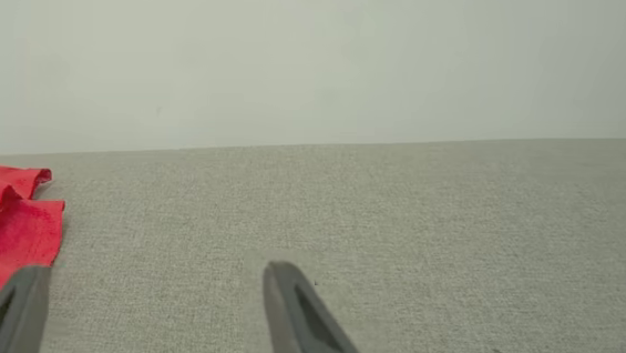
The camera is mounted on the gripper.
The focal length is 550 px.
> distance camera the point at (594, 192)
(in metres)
0.386m.
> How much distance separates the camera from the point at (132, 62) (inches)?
21.5in.
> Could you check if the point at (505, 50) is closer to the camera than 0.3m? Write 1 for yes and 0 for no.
0
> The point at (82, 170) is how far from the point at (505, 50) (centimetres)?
41.4cm.
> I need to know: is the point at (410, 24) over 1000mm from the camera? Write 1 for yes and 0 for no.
0
